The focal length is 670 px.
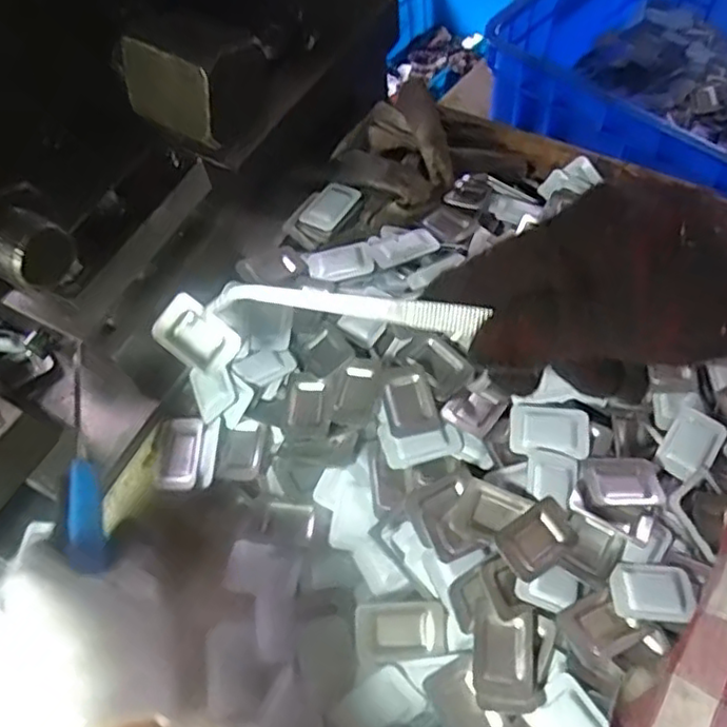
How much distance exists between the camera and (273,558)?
0.347 metres

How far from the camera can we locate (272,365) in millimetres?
383

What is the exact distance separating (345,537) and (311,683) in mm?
69

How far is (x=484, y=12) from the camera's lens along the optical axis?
161.1cm

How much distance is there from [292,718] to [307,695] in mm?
11

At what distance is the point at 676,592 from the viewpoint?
0.312 meters

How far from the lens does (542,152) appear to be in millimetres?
473

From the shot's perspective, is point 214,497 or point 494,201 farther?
point 494,201

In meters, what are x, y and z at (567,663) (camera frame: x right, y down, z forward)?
(0.091, 0.133, 0.300)

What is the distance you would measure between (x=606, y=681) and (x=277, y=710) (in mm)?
151

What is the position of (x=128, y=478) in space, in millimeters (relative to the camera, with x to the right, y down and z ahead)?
(-130, 64, 372)

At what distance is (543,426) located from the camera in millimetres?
352

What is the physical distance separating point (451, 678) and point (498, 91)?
0.554m

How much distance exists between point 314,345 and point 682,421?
0.208 meters

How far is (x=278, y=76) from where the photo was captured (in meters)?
0.443

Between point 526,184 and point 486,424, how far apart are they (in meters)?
0.195

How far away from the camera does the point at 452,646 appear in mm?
308

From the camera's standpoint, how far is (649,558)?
32.4 cm

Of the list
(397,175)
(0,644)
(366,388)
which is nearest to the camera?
(0,644)

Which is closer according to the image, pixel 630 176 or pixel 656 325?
pixel 656 325

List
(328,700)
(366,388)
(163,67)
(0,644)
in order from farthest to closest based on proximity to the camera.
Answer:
(366,388) > (328,700) > (0,644) > (163,67)

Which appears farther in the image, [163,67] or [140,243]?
[140,243]

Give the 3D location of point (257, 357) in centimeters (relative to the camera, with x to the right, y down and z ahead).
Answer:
(-6.0, -0.3, 38.4)
